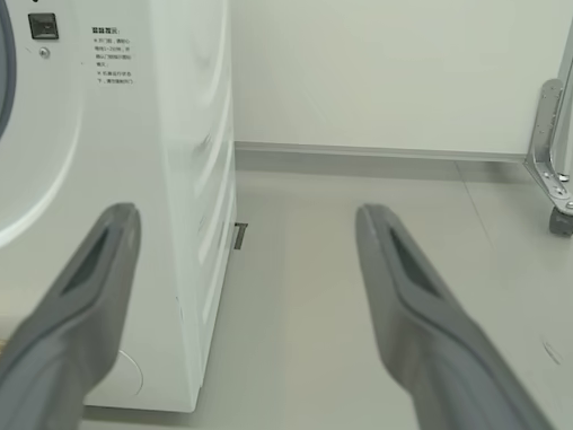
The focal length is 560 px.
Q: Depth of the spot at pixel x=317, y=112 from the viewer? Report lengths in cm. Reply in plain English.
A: The distance from the camera to the spot at pixel x=317, y=112 comes out to 106.5 cm.
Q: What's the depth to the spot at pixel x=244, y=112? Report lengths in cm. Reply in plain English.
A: The camera is separated from the spot at pixel x=244, y=112 by 107.0 cm.
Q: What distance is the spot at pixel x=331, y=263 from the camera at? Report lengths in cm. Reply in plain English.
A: The spot at pixel x=331, y=263 has a depth from the camera of 91.0 cm.
